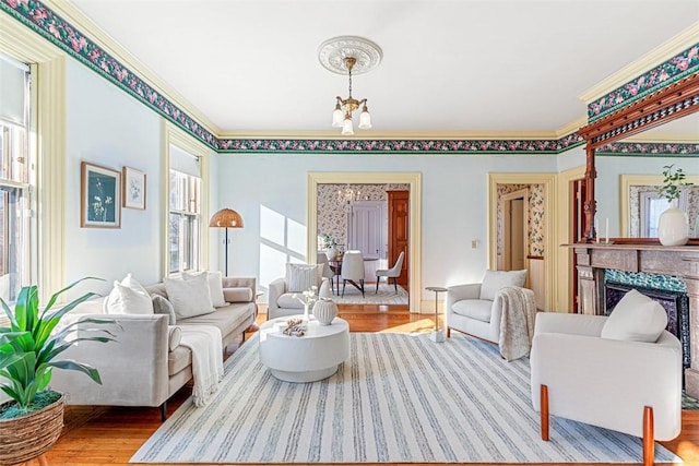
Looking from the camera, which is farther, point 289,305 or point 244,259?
point 244,259

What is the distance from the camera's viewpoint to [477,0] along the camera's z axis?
2320 millimetres

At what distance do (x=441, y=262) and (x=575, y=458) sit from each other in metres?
3.61

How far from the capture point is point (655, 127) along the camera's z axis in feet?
9.59

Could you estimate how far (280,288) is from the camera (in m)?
4.44

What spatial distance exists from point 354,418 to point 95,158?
2741 mm

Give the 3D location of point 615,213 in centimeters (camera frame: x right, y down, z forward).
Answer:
(252, -19, 337)

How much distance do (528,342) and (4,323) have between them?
4.06 m

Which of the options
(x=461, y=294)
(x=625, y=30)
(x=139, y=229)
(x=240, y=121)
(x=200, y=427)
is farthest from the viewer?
(x=240, y=121)

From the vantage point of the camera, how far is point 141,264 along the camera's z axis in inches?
136

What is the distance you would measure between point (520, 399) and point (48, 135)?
3743 millimetres

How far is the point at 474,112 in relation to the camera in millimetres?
4512

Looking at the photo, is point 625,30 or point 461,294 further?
point 461,294

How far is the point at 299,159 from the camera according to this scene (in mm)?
5473

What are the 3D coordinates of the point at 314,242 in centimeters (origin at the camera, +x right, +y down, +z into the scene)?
(-54, 15, 544)

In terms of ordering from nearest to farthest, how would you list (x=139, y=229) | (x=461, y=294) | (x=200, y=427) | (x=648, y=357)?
1. (x=648, y=357)
2. (x=200, y=427)
3. (x=139, y=229)
4. (x=461, y=294)

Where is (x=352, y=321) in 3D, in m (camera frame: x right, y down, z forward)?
(0.04, 1.25, 5.06)

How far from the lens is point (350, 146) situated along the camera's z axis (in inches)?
216

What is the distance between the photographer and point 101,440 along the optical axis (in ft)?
6.81

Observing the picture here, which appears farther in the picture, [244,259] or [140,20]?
[244,259]

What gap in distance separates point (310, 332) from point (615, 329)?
2.06m

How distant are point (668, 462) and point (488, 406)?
0.94 meters

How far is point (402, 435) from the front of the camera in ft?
6.97
